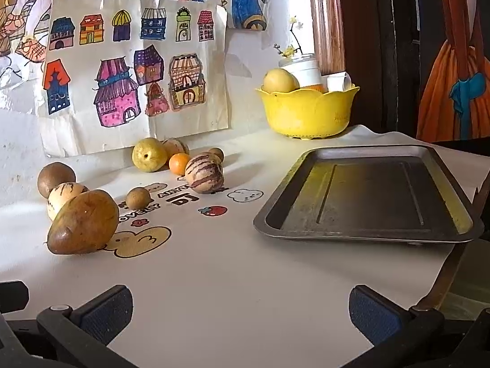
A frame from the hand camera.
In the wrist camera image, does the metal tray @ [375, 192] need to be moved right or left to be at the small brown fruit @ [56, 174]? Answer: left
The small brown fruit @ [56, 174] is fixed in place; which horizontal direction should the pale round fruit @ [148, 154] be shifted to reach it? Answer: left
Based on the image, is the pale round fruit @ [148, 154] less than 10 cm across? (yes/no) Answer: yes
